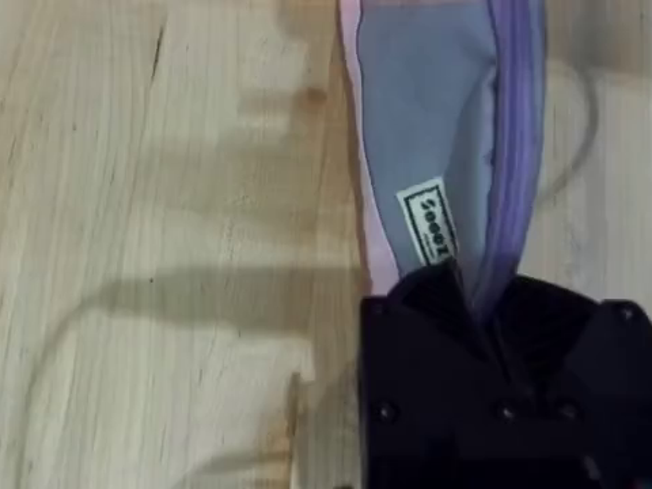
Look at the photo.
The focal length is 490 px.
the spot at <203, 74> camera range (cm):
26.6
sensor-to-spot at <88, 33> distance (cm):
26.6
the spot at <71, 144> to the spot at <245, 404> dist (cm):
15.5
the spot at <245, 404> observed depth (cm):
23.8
